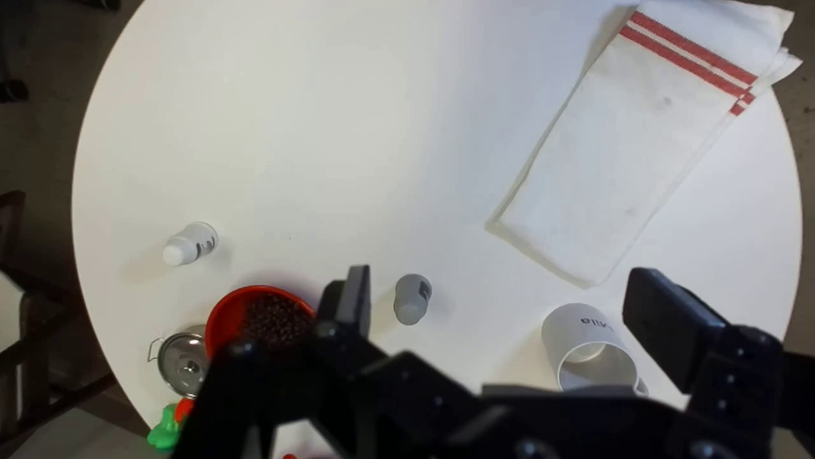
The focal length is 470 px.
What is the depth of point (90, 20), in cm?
137.8
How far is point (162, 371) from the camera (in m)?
0.646
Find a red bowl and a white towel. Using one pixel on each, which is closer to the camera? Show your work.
Red bowl: at (225, 320), depth: about 59.7 cm
White towel: at (694, 56), depth: about 46.1 cm
Depths: 46.1 < 59.7
Answer: white towel
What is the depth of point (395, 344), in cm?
61.8
